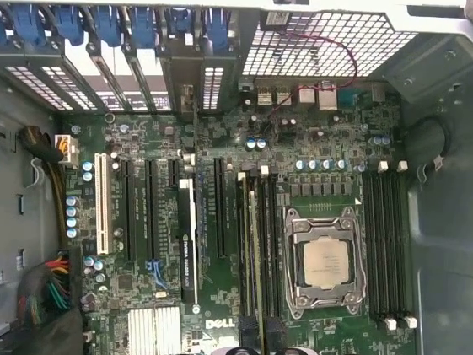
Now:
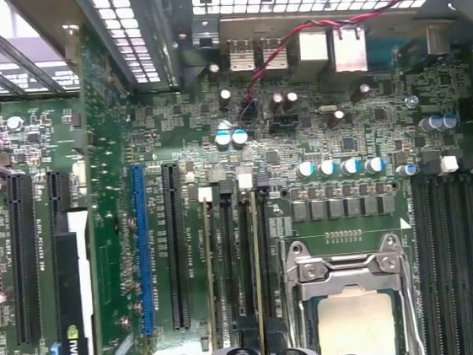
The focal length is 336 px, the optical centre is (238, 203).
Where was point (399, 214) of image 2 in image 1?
[354, 195]
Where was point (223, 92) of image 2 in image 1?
[253, 116]
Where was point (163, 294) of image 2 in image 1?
[210, 237]
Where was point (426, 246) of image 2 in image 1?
[369, 215]
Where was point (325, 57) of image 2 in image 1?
[313, 101]
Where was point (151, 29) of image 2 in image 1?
[225, 87]
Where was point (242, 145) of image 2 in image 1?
[262, 148]
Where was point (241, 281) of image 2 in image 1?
[259, 231]
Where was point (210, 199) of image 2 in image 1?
[244, 180]
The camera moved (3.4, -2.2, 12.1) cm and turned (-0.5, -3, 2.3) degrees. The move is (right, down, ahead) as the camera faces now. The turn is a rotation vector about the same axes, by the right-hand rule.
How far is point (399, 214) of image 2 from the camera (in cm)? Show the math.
Match in image 1: (354, 195)
Lens distortion: small
Without the rotation = (354, 195) rotated by (0.5, 3, -2.3) degrees = (374, 187)
Disparity in y = 187 - 214 = -27 px
Pixels from centre = 187 - 203 = -16 px
Depth = (focal length * move down - pixels from centre * move ahead) / disparity = (336 * (-2.2) - (-16) * 12.1) / (-27) = (-739.2 - (-193.6)) / (-27) = -545.6 / (-27) = 20.2 cm
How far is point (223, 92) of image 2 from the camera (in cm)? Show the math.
Match in image 1: (253, 116)
Lens distortion: small
Without the rotation = (253, 116) rotated by (0.5, 3, -2.3) degrees = (267, 112)
Disparity in x = 267 - 223 = 44 px
Pixels from centre = 267 - 238 = 29 px
Depth = (focal length * move right - pixels from centre * move ahead) / disparity = (336 * 3.4 - 29 * 12.1) / 44 = (1142.4 - 350.9) / 44 = 791.5 / 44 = 18.0 cm
